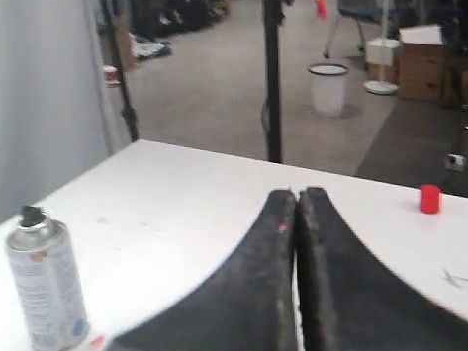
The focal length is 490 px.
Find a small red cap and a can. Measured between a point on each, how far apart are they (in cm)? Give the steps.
Small red cap: pixel (430, 198), depth ≈ 77.4 cm
Can: pixel (46, 285), depth ≈ 49.0 cm
Offset in the image plane ≈ 46.5 cm
Depth offset = 77.4 - 49.0 = 28.4 cm
Distance = sqrt(offset in the image plane^2 + depth offset^2) = sqrt(46.5^2 + 28.4^2) = 54.5 cm
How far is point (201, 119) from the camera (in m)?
3.061
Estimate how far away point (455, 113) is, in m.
3.220
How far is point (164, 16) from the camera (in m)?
4.534
